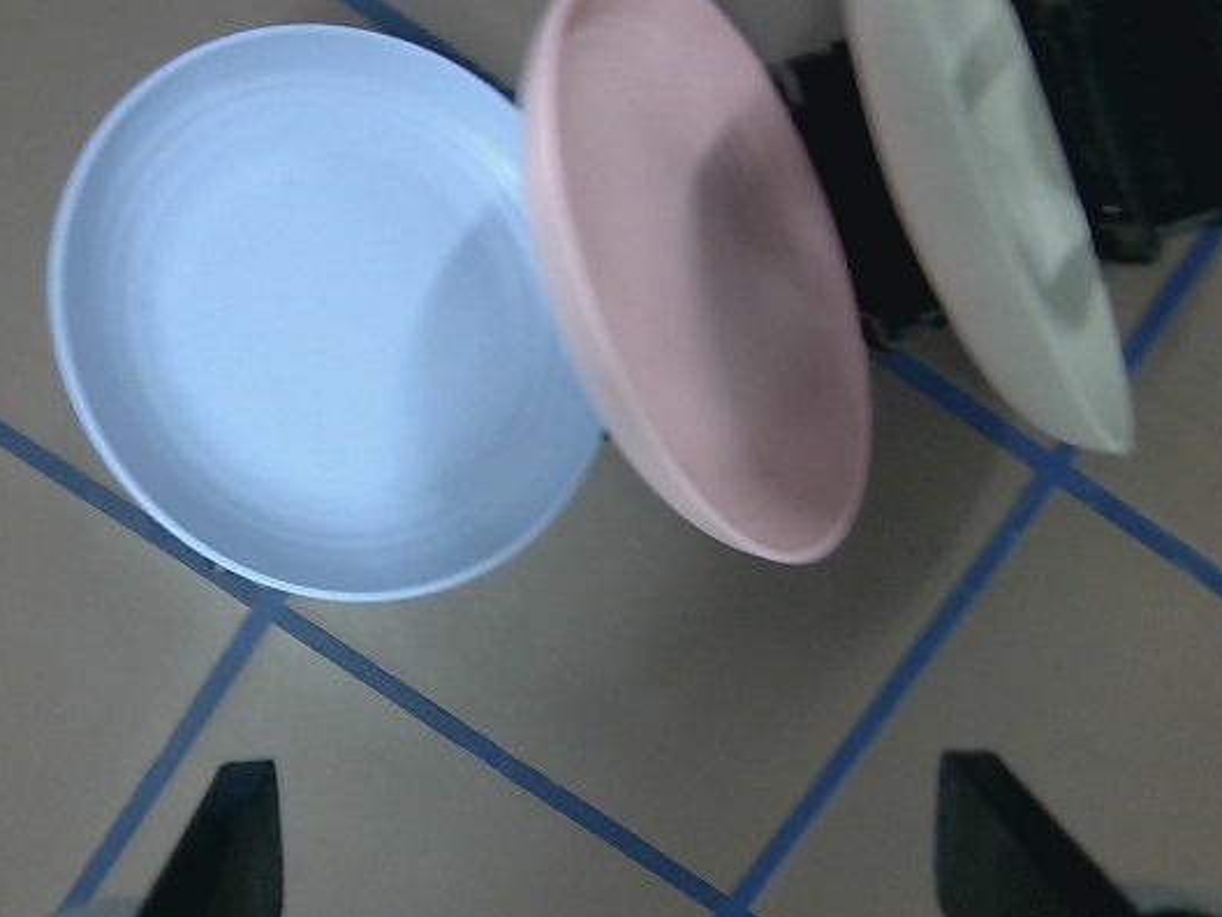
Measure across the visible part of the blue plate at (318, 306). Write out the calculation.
Actual span ≈ 21.3 cm
Edge pixels: (235, 36), (382, 601)
Apparent span = √((382 - 235)² + (601 - 36)²) = 584 px
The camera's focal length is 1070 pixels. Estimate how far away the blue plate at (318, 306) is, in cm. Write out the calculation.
Depth = focal length · actual span / apparent span = 1070 · 21.3 / 584 = 39.0 cm
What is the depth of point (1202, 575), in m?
0.443
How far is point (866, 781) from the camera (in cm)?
45.6
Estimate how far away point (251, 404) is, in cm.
43.0
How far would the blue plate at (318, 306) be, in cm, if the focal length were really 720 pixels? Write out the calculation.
Depth = focal length · actual span / apparent span = 720 · 21.3 / 584 = 26.3 cm
